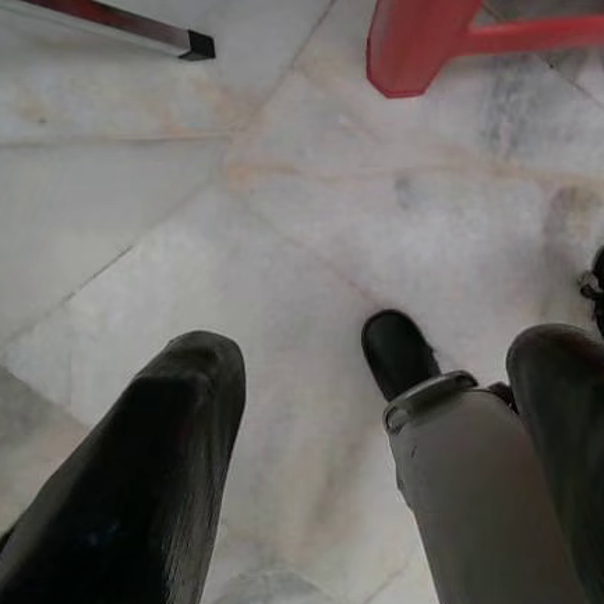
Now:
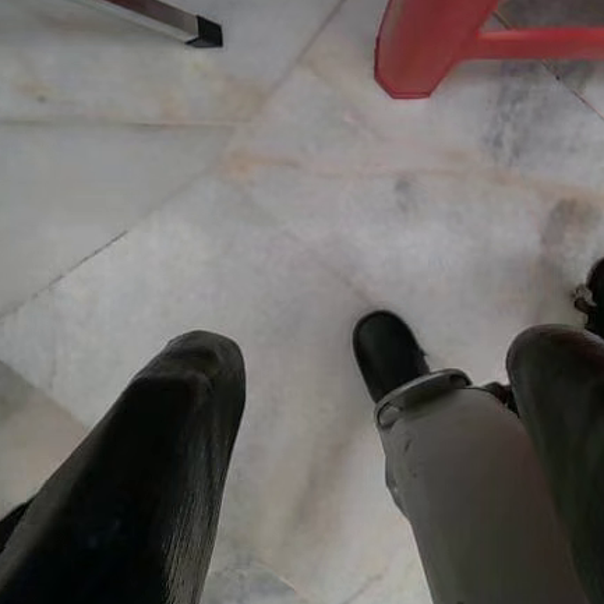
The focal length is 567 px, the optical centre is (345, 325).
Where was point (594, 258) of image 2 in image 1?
[599, 244]
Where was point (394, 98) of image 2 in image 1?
[388, 97]
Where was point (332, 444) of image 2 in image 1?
[347, 443]
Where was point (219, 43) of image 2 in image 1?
[212, 56]
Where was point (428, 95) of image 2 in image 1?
[422, 92]
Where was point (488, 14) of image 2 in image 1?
[478, 9]
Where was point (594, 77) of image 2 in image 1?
[589, 63]
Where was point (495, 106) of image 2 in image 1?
[490, 99]
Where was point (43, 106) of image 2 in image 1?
[44, 128]
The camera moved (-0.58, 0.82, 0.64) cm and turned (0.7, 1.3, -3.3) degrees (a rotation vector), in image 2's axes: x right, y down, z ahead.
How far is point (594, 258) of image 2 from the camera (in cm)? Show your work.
Match in image 1: (599, 244)
Lens distortion: small
With the camera's turn undone = (599, 244) rotated by (-0.7, -1.3, 3.3) degrees = (587, 266)
Shift in y = 266 - 258 = 8 px, too small to triangulate
Estimated depth ~ 64.7 cm
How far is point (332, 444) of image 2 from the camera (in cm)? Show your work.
Match in image 1: (347, 443)
Lens distortion: small
With the camera's turn undone = (347, 443) rotated by (-0.7, -1.3, 3.3) degrees = (327, 450)
Shift in y = 450 - 444 = 6 px, too small to triangulate
Estimated depth ~ 65.9 cm
